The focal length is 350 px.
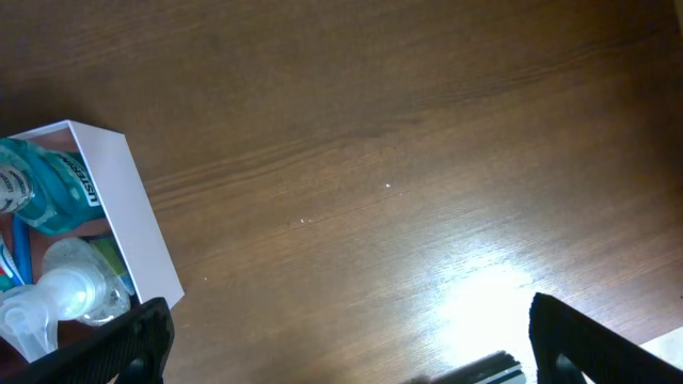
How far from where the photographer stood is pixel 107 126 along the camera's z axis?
1.229 ft

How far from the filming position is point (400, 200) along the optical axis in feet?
1.364

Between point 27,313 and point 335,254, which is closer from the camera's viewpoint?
point 27,313

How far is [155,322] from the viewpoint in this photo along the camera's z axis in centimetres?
8.0

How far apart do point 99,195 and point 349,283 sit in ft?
0.880

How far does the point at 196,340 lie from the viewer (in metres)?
0.393

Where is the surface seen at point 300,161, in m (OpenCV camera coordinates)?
(-0.044, -0.033, 0.400)

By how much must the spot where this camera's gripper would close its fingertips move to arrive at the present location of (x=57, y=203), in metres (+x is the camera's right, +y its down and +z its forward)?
(-0.205, -0.026, 0.156)

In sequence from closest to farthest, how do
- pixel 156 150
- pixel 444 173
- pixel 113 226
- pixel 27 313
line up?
pixel 27 313, pixel 113 226, pixel 156 150, pixel 444 173

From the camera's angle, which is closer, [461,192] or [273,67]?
[273,67]

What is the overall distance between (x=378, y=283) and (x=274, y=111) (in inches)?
9.27

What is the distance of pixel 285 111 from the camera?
0.396 meters

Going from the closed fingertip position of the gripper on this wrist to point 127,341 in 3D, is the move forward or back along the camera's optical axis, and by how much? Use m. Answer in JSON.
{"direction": "back", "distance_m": 0.025}

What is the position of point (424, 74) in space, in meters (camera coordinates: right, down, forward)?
(0.103, -0.140, 0.415)

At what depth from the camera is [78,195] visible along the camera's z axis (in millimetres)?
271

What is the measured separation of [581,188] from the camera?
0.443 metres

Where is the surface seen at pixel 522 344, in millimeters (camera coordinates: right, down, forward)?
(236, 196, 440)

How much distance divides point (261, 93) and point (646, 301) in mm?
564

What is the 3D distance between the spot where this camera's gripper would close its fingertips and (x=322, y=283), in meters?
0.322

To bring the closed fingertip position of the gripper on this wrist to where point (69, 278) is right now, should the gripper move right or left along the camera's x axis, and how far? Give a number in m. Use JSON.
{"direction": "left", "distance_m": 0.198}

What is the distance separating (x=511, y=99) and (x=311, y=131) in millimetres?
253

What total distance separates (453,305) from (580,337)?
38.1 cm

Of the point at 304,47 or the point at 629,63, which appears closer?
the point at 304,47

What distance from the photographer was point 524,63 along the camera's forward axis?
0.430 m

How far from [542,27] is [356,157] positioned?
0.289 meters

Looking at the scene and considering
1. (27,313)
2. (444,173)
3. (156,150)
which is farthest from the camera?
(444,173)

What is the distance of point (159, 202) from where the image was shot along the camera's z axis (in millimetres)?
383
